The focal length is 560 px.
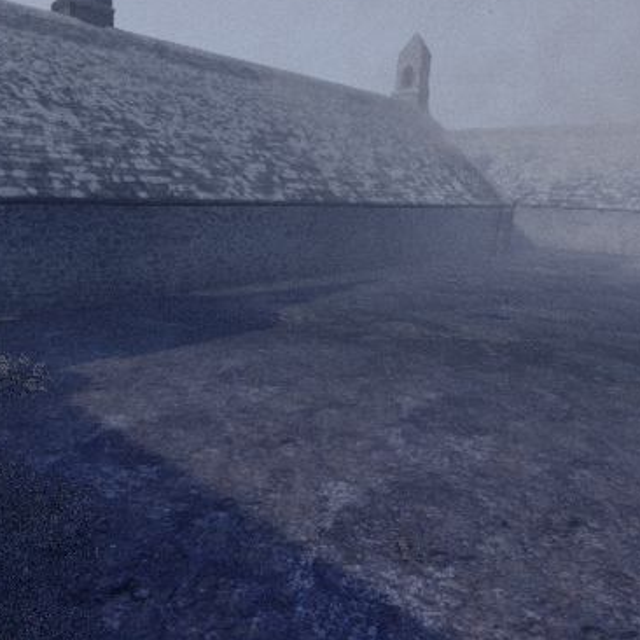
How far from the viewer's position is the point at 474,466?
7.63 m

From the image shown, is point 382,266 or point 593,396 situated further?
point 382,266

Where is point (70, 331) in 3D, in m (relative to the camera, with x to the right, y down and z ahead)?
(-5.58, 0.25, 11.85)

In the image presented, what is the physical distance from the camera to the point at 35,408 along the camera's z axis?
25.7 ft

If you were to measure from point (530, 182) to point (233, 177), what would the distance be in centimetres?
3191

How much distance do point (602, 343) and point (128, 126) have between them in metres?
14.4

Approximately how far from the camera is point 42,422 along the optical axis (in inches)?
292

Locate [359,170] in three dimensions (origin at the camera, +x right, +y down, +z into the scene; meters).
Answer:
(1.62, -6.68, 24.92)

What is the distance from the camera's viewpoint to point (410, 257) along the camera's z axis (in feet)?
89.5

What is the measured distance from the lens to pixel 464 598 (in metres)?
5.17

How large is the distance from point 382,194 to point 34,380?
1920 centimetres

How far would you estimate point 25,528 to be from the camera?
467cm

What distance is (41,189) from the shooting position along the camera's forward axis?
12.6 metres

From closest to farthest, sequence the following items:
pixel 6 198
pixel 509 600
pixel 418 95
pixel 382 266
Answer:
pixel 509 600 → pixel 6 198 → pixel 382 266 → pixel 418 95

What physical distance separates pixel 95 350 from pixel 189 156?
9119 mm

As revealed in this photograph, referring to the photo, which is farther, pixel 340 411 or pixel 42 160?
pixel 42 160

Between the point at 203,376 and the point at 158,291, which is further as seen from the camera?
the point at 158,291

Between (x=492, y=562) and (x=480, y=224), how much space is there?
28.8m

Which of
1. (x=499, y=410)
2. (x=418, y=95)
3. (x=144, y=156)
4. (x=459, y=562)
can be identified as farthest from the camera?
(x=418, y=95)

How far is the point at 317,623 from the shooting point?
464 centimetres

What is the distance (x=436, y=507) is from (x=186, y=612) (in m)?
3.07

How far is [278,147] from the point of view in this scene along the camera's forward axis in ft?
71.3

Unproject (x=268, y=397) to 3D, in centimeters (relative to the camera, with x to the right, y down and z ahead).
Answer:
(-88, 124, 917)
